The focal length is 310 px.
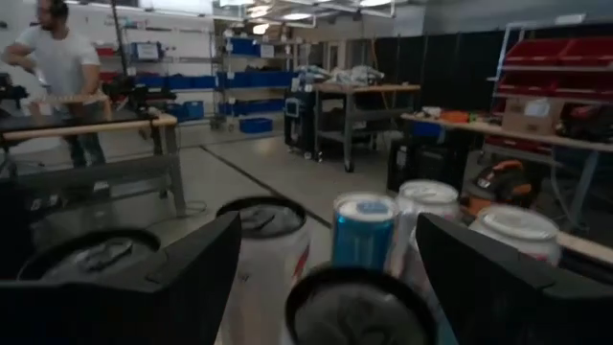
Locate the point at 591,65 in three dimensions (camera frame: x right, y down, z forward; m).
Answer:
(2.683, -1.042, 2.913)

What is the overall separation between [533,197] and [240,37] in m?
4.691

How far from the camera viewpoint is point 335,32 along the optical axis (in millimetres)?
5520

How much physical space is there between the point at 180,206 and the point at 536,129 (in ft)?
9.409

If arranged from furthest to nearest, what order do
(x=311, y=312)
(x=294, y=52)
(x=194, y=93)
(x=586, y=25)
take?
1. (x=294, y=52)
2. (x=194, y=93)
3. (x=586, y=25)
4. (x=311, y=312)

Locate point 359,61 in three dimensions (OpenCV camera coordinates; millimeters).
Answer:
(831, -1848, 5029)

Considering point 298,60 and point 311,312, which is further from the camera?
point 298,60

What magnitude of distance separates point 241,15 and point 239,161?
289.0cm

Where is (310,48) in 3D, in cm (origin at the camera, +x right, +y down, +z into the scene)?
(4.0, -219.4, 533.9)

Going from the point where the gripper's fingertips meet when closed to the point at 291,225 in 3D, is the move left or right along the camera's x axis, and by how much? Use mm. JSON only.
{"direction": "left", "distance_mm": 20}

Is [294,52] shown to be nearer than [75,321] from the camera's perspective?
No

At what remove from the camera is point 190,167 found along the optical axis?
3.683 m

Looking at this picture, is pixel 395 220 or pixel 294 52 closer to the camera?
pixel 395 220

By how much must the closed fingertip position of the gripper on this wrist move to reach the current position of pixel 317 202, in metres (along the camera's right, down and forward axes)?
(0.074, 0.234, 2.797)

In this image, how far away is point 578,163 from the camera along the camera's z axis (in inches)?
103.78

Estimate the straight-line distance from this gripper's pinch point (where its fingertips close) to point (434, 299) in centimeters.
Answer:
11.3

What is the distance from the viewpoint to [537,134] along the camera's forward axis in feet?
7.770

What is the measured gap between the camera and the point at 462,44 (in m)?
4.165

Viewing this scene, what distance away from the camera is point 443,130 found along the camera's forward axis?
3.157m

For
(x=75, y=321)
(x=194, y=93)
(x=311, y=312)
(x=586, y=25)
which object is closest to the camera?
(x=75, y=321)

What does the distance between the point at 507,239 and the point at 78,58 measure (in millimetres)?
2721

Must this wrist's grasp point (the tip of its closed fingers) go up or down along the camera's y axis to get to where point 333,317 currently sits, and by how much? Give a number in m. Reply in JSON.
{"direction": "down", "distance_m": 0.032}

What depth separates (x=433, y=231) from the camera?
9.7cm

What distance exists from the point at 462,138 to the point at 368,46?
8.725ft

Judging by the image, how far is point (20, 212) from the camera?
1.709 metres

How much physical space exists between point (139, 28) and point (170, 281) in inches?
204.87

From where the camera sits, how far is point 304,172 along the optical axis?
3692 mm
